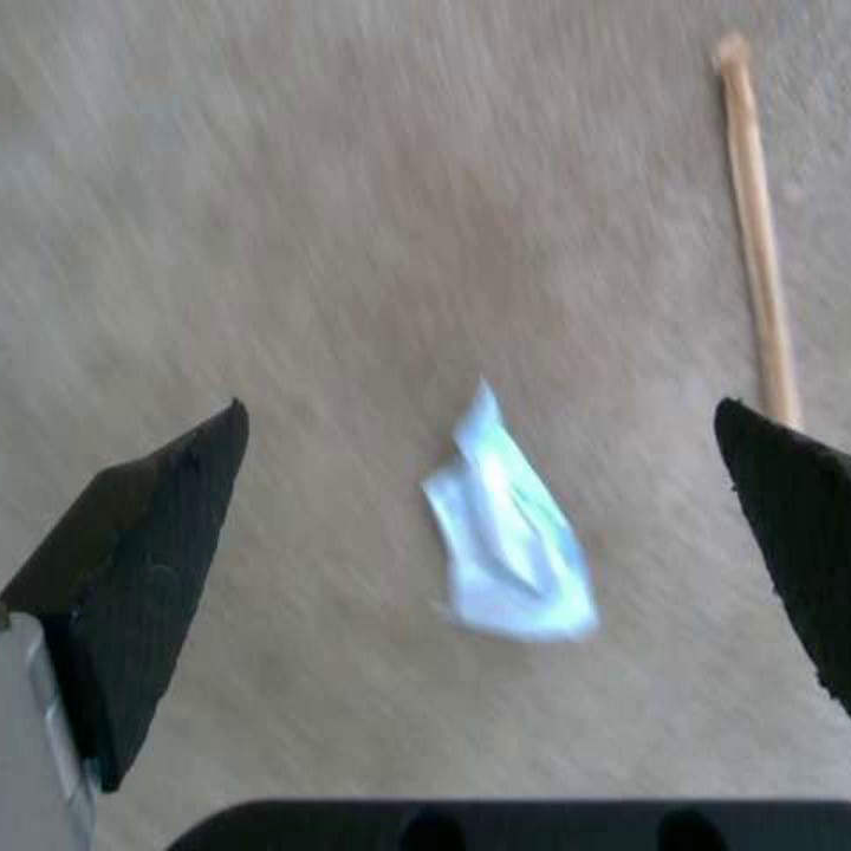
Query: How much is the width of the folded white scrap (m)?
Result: 0.065
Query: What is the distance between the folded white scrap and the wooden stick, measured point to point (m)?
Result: 0.201
